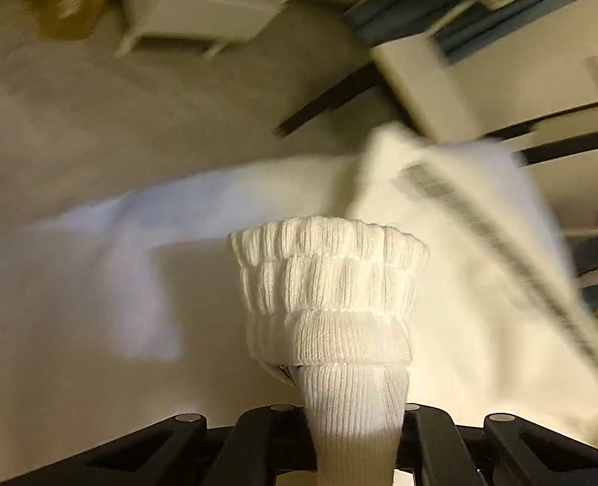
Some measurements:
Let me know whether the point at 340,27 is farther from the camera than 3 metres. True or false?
False
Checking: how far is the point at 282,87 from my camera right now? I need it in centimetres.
135.2 centimetres
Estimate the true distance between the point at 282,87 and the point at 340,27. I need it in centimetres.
61.4 centimetres
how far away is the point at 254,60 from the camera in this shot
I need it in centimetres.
131.0 centimetres
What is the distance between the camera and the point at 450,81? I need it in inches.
47.2 inches
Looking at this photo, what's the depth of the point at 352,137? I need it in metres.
1.499 metres
